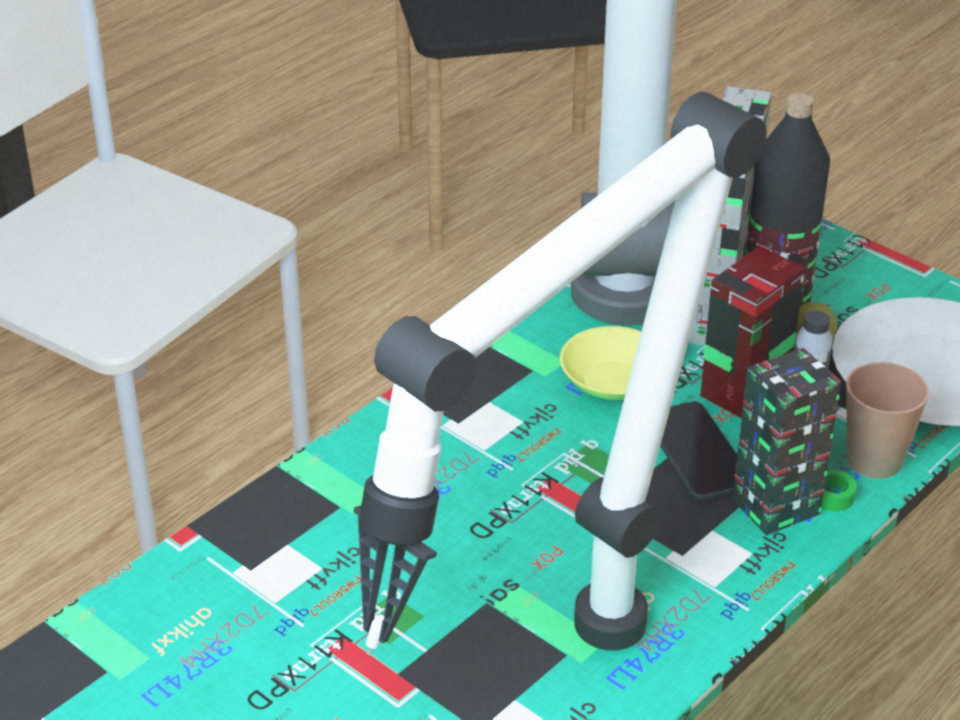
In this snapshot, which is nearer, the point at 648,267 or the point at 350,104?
the point at 648,267

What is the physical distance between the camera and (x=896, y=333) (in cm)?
229.6

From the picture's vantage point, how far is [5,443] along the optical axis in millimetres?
3193

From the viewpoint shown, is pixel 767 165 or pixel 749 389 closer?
pixel 749 389

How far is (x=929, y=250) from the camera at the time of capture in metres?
3.658

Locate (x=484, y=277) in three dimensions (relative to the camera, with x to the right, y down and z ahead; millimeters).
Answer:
(9, -161, 3583)

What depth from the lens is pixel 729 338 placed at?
2124mm

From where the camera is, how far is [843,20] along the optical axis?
4.416 m

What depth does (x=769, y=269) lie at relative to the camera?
211.4cm

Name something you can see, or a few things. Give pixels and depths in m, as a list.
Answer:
- cup (882,417): 2.022 m
- box (785,440): 1.937 m

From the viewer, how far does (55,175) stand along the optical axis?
3.869 m

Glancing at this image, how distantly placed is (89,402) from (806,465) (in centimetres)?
167.1

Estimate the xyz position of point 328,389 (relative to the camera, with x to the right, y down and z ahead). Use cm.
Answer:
(-27.3, 5.3, 331.1)

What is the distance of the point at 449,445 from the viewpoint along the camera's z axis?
2136 millimetres

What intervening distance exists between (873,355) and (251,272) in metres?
1.012

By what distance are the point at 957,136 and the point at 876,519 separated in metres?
2.154

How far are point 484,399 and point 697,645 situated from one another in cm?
45.3

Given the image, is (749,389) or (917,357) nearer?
(749,389)
